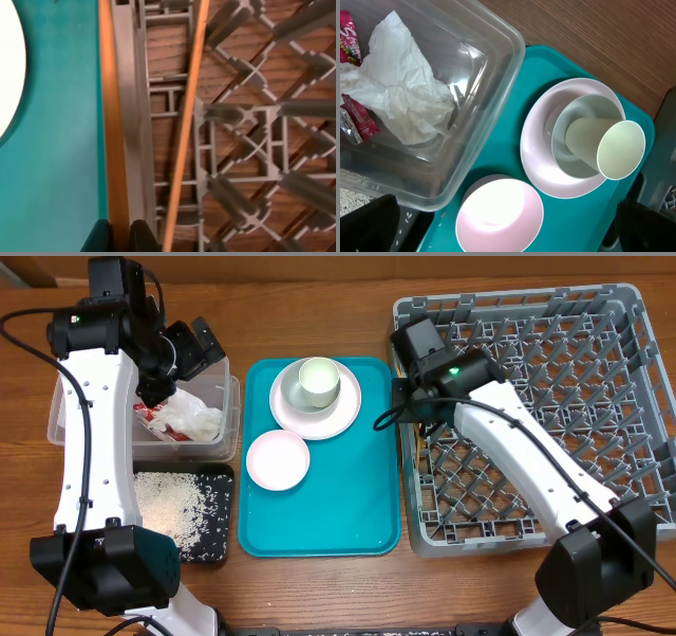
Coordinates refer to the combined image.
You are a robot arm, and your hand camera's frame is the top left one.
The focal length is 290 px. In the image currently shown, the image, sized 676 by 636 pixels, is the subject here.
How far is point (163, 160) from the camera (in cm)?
23.5

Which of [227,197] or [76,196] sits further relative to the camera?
[76,196]

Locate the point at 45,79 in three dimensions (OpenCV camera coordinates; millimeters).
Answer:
(-99, -38, 225)

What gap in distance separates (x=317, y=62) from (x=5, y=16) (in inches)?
9.08

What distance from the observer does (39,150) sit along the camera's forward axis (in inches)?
8.97

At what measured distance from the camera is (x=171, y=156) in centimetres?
23.5

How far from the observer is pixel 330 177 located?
0.23 metres

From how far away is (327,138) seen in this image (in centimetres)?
22.0

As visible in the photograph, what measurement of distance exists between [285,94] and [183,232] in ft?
0.44

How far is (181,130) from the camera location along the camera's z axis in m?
0.22

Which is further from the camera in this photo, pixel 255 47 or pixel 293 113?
pixel 255 47

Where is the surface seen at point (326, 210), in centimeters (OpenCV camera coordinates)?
(8.8, 4.8, 18.0)

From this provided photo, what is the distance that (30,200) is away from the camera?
230mm

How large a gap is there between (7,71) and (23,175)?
0.09m

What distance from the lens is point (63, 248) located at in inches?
9.22

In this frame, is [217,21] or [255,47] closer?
[217,21]

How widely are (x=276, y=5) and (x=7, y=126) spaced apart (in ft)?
0.75
